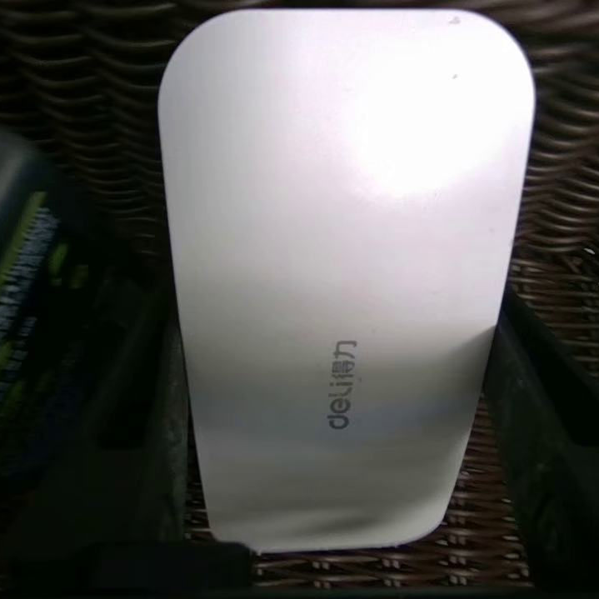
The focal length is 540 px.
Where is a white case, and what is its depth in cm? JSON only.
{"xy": [345, 115], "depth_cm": 8.8}
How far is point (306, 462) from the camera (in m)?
0.12
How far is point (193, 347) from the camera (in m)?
0.11
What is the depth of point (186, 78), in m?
0.09
